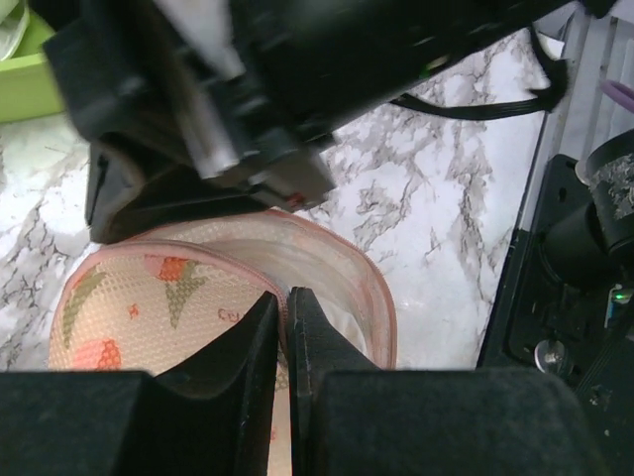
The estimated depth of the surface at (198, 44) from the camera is 7.6 cm.
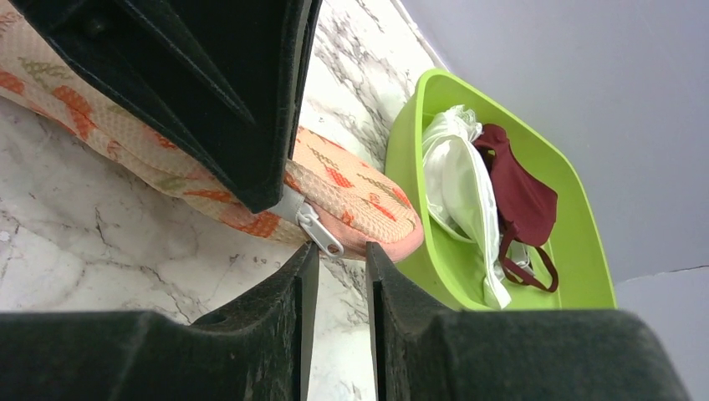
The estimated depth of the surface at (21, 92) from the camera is 16.9 cm.
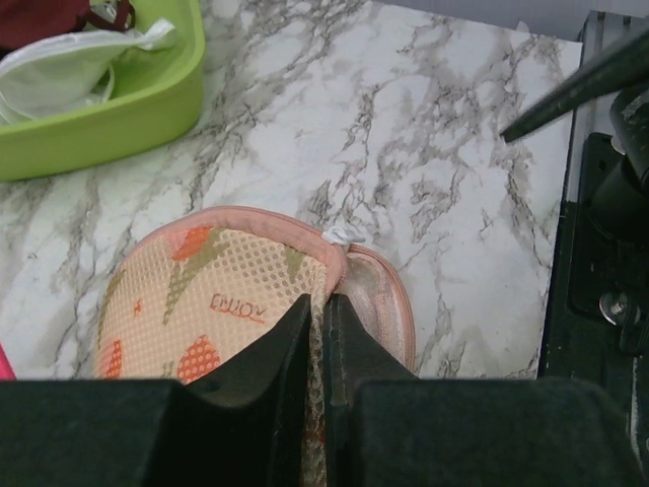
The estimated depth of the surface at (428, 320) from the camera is 33.6 cm.
